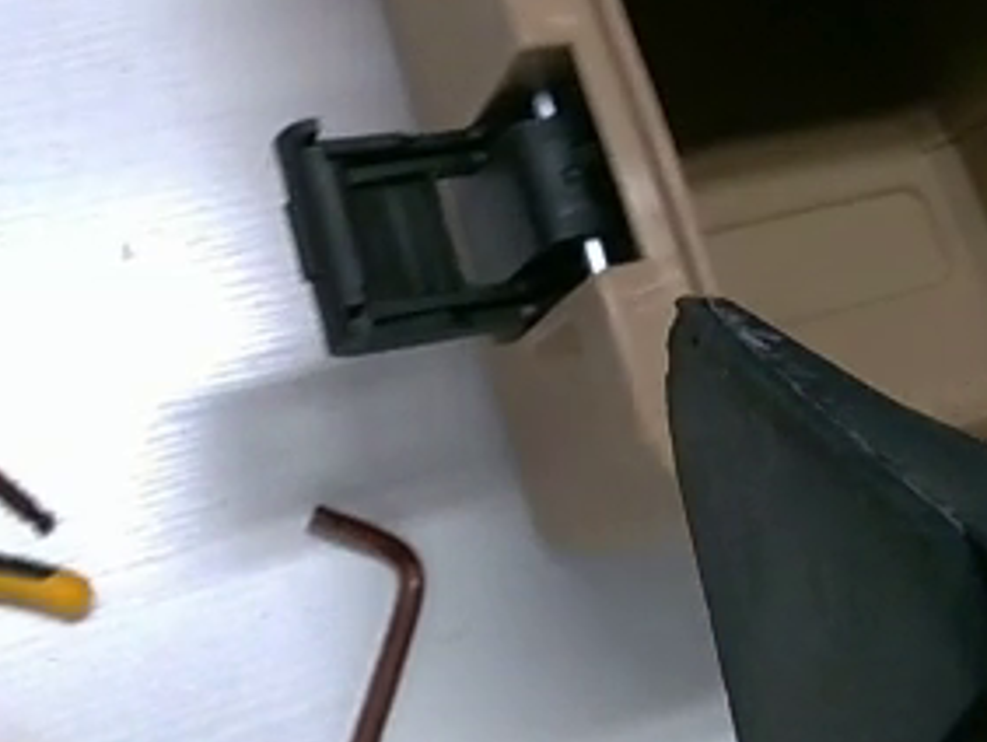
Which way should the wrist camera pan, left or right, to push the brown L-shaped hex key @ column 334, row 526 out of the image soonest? Right.
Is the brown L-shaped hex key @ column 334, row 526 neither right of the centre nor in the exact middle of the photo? Yes.
